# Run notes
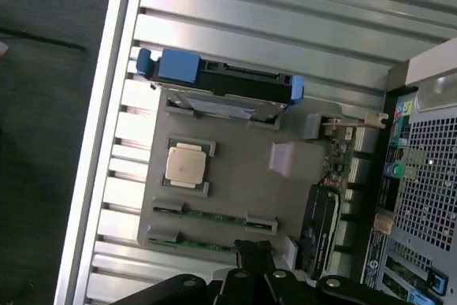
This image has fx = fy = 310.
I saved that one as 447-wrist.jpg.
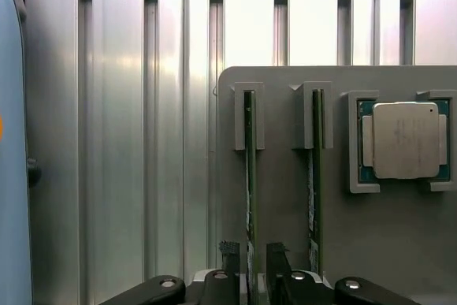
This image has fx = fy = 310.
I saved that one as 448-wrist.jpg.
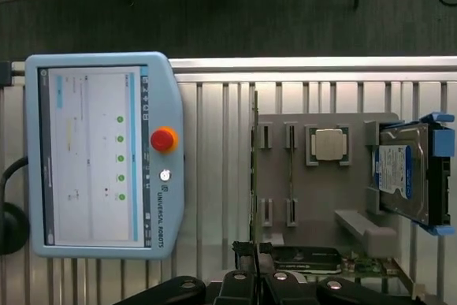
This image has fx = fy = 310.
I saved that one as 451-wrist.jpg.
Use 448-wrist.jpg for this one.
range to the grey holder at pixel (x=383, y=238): 19 cm
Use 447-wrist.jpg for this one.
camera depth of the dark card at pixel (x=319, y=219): 31 cm
